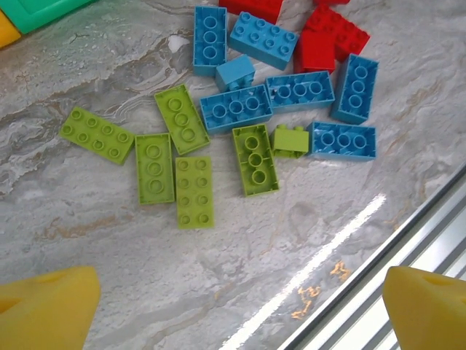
From the camera's view, to reach the small light blue lego near 259,39, which way must the lime green lego near 84,129 travel horizontally?
Answer: right
is the square lime green plastic brick near 194,195 sitting to the left of the fingers? (yes/no)
Answer: yes
Determine whether the lime green lego near 84,129 is down or up from the square lime green plastic brick near 194,195 in the image.
Answer: up
